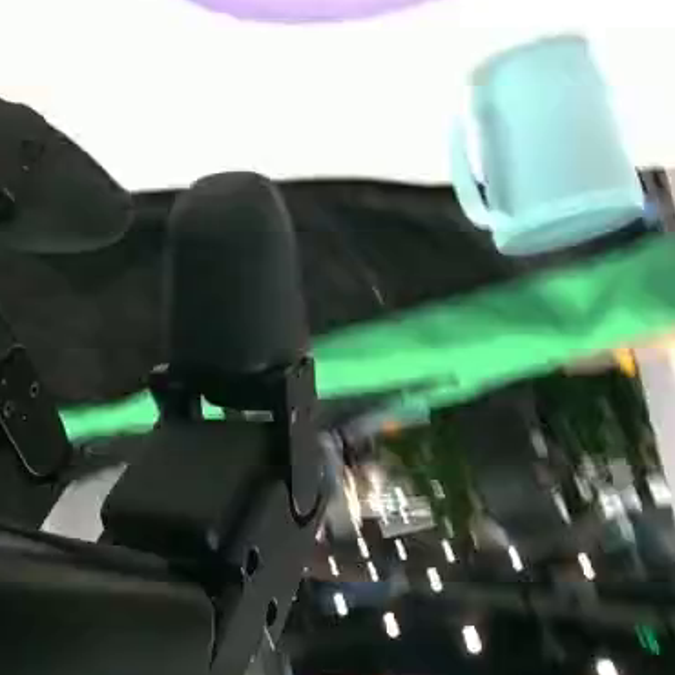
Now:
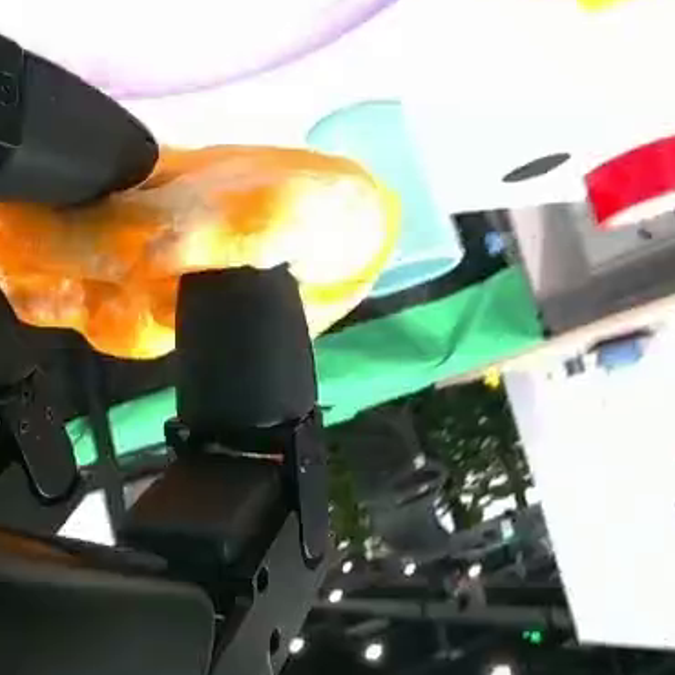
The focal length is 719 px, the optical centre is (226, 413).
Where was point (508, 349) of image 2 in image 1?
[655, 326]
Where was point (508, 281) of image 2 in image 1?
[662, 251]
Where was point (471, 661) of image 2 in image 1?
[578, 660]
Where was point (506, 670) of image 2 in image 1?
[617, 672]
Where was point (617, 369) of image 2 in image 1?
out of view
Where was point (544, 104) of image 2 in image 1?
out of view
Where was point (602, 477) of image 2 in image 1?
out of view
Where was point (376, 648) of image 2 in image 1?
[476, 639]
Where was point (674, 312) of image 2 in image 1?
out of view
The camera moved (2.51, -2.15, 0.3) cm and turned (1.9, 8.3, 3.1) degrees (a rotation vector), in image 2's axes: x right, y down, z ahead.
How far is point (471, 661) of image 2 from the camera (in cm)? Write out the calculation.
Same point in image 1: (578, 660)
Lens distortion: small
Corrected for the turn = (578, 660) rotated by (-1.9, -8.3, -3.1) degrees = (472, 656)
Disparity in y = 656 − 661 = -5 px, too small to triangulate
Estimated depth ≈ 401.1 cm
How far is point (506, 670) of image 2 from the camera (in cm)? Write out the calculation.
Same point in image 1: (617, 672)
Lens distortion: small
Corrected for the turn = (617, 672) rotated by (-1.9, -8.3, -3.1) degrees = (508, 664)
Disparity in y = 664 − 670 = -6 px, too small to triangulate
Estimated depth ≈ 373.7 cm
